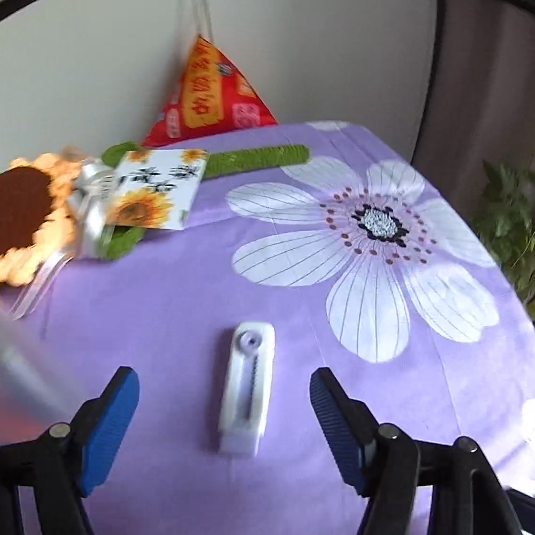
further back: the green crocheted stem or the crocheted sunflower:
green crocheted stem
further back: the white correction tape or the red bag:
red bag
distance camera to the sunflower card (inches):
9.3
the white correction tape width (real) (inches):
1.0
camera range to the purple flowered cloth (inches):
8.3
